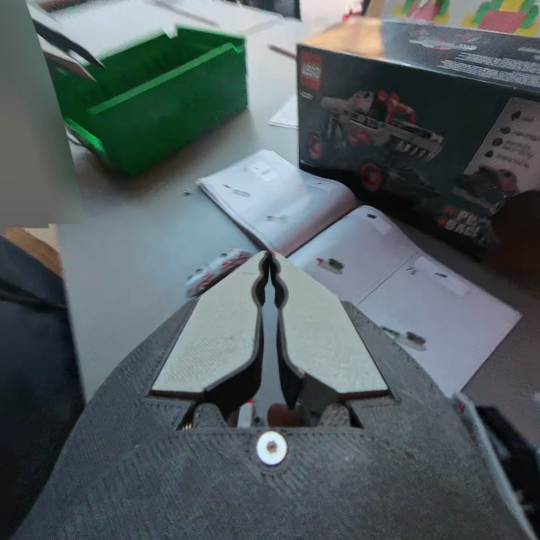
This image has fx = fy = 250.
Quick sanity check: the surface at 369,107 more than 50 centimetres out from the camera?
no

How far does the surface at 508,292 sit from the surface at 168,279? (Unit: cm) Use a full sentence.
The estimated distance from the surface at 508,292 to the surface at 168,279 is 34.8 centimetres.

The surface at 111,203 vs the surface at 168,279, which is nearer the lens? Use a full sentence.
Comparing how far the surface at 111,203 and the surface at 168,279 are from the camera, the nearer is the surface at 168,279.

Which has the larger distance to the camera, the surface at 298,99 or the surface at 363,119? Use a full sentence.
Ranking the surface at 298,99 and the surface at 363,119 by depth, the farther comes out as the surface at 298,99.

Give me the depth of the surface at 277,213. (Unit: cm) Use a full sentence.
The camera sees the surface at 277,213 at a depth of 30.7 centimetres.

